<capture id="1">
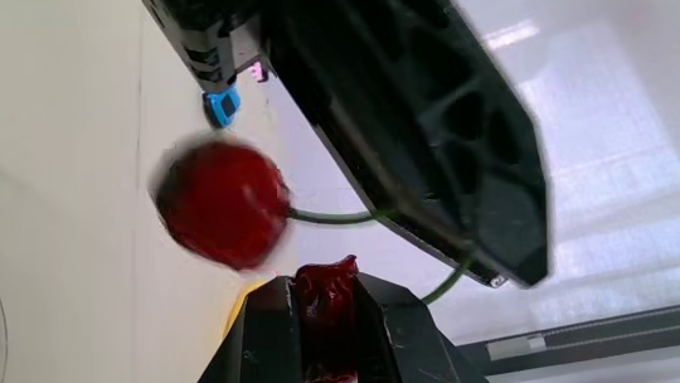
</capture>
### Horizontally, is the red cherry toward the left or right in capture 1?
left

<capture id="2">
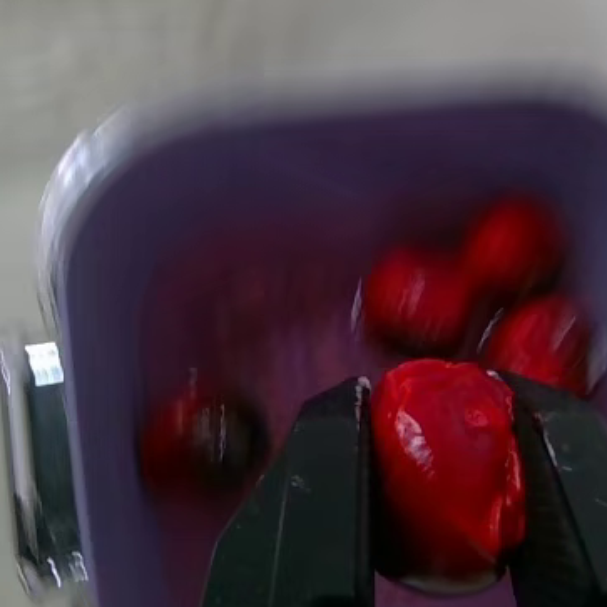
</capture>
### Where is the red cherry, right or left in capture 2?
right

